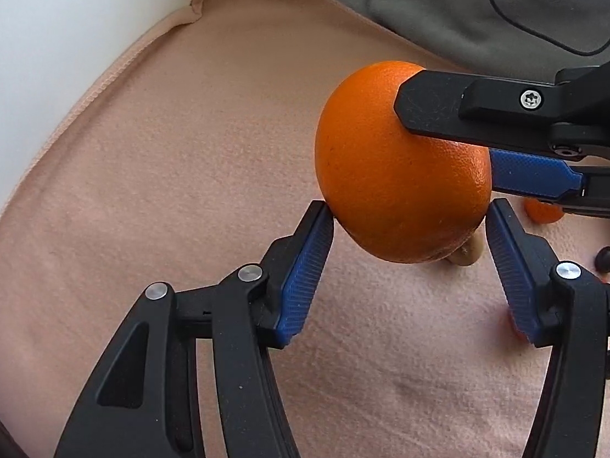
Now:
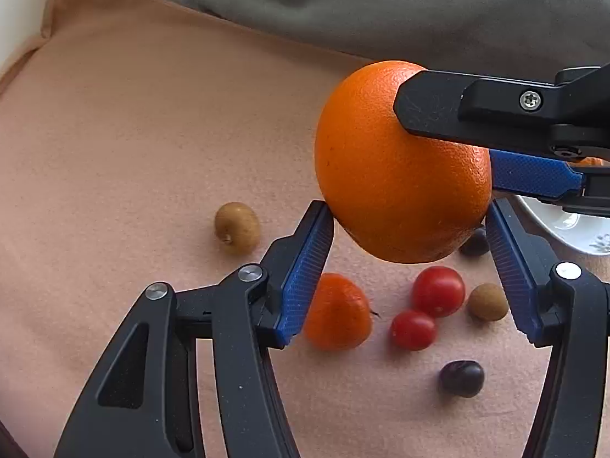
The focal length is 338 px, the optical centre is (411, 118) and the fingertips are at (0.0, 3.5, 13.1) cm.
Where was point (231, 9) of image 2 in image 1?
[412, 30]
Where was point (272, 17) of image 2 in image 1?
[452, 46]
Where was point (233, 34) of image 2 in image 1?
[407, 53]
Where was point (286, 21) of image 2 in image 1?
[465, 51]
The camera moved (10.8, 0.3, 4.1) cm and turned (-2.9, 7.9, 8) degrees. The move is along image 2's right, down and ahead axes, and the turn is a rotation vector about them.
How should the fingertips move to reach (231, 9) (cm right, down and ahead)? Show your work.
Match in image 1: (412, 30)
Lens distortion: too large to triangulate
Estimated depth ≈ 26.5 cm
Right of the camera ≈ -16.3 cm
Down from the camera ≈ -9.9 cm
Offset = (right, down, depth) - fingertips = (-16.3, -9.9, 26.5) - (0.0, 3.5, 13.1) = (-16.3, -13.4, 13.4) cm
Between the fingers? no
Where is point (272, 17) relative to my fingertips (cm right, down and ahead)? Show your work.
Match in image 1: (452, 46)
Lens distortion: too large to triangulate
Estimated depth ≈ 27.3 cm
Right of the camera ≈ -12.3 cm
Down from the camera ≈ -8.9 cm
Offset = (right, down, depth) - fingertips = (-12.3, -8.9, 27.3) - (0.0, 3.5, 13.1) = (-12.3, -12.4, 14.2) cm
Between the fingers? no
